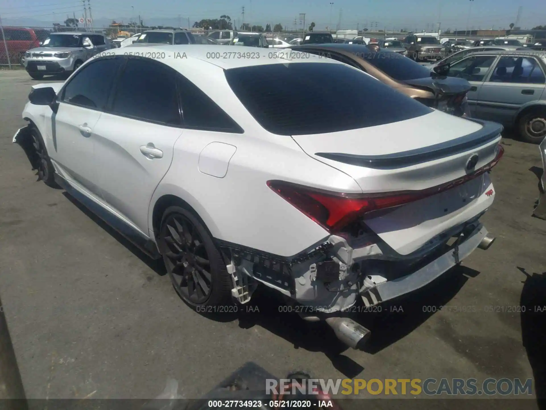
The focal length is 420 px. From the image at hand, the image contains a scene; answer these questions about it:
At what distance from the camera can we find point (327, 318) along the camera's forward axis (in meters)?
2.30

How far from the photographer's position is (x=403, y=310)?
308cm

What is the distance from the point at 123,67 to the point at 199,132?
1314 millimetres

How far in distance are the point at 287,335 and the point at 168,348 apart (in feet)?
2.54

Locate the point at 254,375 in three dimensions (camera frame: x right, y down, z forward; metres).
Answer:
(-0.09, 0.77, 1.91)

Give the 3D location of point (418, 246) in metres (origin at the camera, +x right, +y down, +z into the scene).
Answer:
(0.78, 0.22, 2.28)

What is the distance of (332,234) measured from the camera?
2043 mm

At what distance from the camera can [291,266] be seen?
2.18 meters

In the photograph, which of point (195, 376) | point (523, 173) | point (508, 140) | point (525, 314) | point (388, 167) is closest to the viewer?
point (388, 167)

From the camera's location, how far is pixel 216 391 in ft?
6.00

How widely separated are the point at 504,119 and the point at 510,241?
469 cm

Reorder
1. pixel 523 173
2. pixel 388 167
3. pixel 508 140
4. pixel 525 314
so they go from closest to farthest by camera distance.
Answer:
pixel 388 167
pixel 525 314
pixel 523 173
pixel 508 140

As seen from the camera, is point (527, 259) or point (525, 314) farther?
point (527, 259)

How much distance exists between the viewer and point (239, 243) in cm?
239

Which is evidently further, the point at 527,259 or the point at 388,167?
the point at 527,259

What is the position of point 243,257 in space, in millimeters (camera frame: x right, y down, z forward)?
(-170, 300, 2416)

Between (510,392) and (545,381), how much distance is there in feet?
0.80

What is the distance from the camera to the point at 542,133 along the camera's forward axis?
7.55 m

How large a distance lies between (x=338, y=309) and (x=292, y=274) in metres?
0.31

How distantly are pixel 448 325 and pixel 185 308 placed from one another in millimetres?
1868

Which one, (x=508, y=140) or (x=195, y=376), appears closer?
(x=195, y=376)

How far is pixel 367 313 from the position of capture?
118 inches

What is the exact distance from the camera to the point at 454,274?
3568 millimetres
